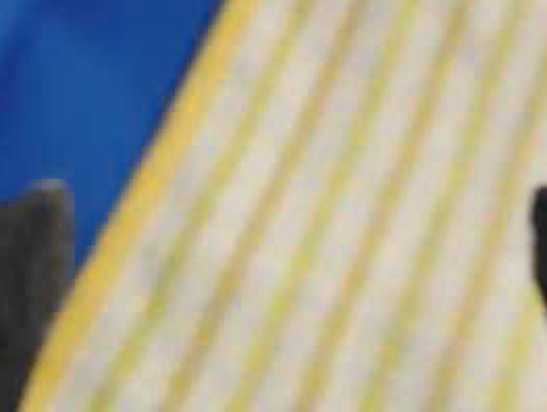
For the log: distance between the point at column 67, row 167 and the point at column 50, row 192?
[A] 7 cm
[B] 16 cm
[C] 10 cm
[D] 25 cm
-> [B] 16 cm
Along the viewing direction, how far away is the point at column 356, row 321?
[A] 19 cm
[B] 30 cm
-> [B] 30 cm
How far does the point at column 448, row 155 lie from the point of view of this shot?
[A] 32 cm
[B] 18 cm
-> [A] 32 cm
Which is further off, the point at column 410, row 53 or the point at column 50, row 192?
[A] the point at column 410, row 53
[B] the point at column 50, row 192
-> [A] the point at column 410, row 53
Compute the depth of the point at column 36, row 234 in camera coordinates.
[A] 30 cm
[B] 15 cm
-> [B] 15 cm
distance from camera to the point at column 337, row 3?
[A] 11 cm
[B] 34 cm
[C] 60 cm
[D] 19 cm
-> [B] 34 cm
